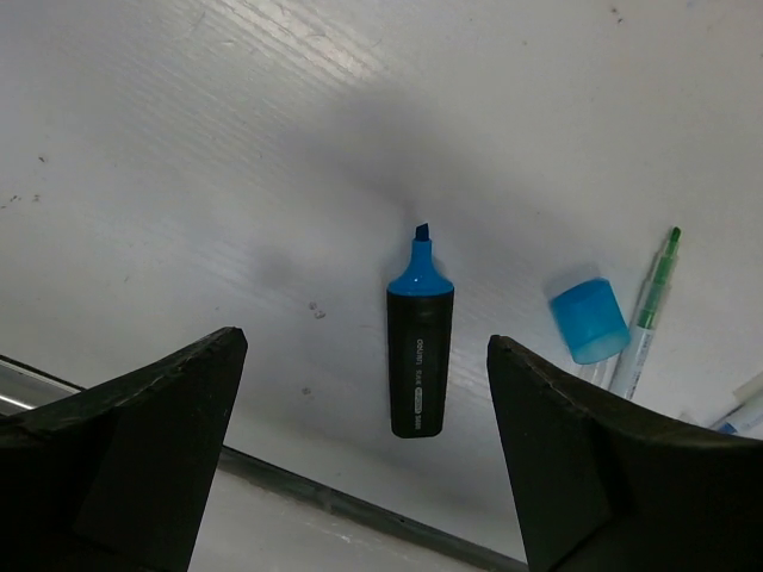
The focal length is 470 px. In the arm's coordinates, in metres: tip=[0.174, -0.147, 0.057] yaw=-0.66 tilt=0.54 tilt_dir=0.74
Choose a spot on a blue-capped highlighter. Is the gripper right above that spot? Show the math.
Blue-capped highlighter: pixel (420, 298)
Where the gripper would land: (355, 287)
Gap right in the picture ≈ 0.026 m
Gap up in the picture ≈ 0.000 m
Picture right, in the arm's axes = (cos(yaw), sin(yaw)) = (cos(-0.66), sin(-0.66)) = (0.790, -0.613)
Picture up, in the arm's axes = (-sin(yaw), cos(yaw)) = (0.613, 0.790)
Move = gap right × picture right + gap up × picture up = 0.026 × (0.790, -0.613) + 0.000 × (0.613, 0.790) = (0.021, -0.016) m
Target = tip + move = (0.174, -0.147) + (0.021, -0.016) = (0.195, -0.163) m
Length of the move = √(0.021² + (-0.016)²) = 0.026 m
Lined up (within 0.02 m)? 0.026 ≥ 0.02, so no
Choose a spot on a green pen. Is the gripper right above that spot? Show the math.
Green pen: pixel (632, 360)
Where the gripper would land: (355, 287)
Gap right in the picture ≈ 0.127 m
Gap up in the picture ≈ -0.036 m
Picture right, in the arm's axes = (cos(yaw), sin(yaw)) = (cos(-0.66), sin(-0.66)) = (0.790, -0.613)
Picture up, in the arm's axes = (-sin(yaw), cos(yaw)) = (0.613, 0.790)
Move = gap right × picture right + gap up × picture up = 0.127 × (0.790, -0.613) + (-0.036) × (0.613, 0.790) = (0.078, -0.106) m
Target = tip + move = (0.174, -0.147) + (0.078, -0.106) = (0.252, -0.253) m
Length of the move = √(0.078² + (-0.106)²) = 0.132 m
Lined up (within 0.02 m)? 0.132 ≥ 0.02, so no
